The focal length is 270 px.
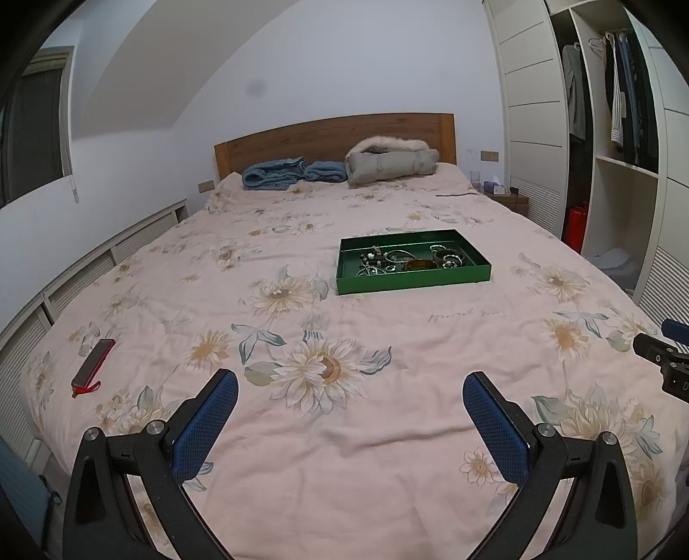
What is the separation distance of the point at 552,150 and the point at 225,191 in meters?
2.147

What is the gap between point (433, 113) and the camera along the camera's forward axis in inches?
60.73

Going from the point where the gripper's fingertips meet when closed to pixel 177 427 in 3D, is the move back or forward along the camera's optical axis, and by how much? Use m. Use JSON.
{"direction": "back", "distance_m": 0.068}

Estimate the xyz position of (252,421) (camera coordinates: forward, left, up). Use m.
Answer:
(0.266, 0.114, -0.148)

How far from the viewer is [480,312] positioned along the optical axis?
392 mm

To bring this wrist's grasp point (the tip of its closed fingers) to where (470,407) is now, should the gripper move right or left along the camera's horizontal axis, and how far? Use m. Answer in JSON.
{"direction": "right", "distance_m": 0.053}

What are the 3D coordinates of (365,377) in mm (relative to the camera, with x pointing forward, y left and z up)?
(316, -18, -104)

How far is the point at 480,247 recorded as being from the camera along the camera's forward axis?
0.612m

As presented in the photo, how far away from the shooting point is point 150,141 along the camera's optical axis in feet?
4.596

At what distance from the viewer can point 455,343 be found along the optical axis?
0.346m

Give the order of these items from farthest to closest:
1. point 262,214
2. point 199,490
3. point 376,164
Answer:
1. point 376,164
2. point 262,214
3. point 199,490

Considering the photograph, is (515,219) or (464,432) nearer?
(464,432)

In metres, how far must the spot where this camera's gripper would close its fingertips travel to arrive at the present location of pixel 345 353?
0.231

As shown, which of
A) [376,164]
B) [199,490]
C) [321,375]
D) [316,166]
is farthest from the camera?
[316,166]

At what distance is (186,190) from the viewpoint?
193.4 centimetres

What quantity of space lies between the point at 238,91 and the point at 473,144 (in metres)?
1.892

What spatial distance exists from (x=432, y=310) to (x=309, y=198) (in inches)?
44.00

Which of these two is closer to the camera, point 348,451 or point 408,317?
point 348,451

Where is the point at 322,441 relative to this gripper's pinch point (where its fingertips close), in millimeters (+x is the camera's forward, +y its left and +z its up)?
(115, 29, -120)

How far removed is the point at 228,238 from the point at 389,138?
115.3cm

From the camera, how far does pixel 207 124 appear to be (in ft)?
5.337

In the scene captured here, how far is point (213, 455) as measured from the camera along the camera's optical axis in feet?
0.733

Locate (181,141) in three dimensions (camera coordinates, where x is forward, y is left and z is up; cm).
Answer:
(167.8, 147.5, 132.4)

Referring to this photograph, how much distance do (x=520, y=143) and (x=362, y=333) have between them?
6.577ft

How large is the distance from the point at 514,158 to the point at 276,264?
2.001 m

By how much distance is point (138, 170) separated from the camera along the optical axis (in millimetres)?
1347
